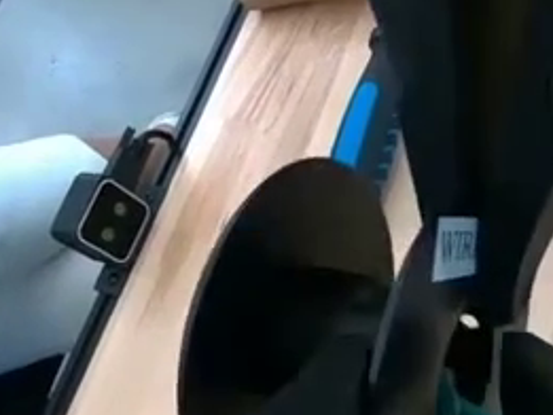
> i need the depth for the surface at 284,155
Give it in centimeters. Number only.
45
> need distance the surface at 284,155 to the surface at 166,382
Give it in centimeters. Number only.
16
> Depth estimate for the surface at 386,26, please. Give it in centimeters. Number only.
10
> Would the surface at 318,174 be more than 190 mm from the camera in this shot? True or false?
false
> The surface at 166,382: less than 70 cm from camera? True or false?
true
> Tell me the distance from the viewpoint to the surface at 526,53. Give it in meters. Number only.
0.09
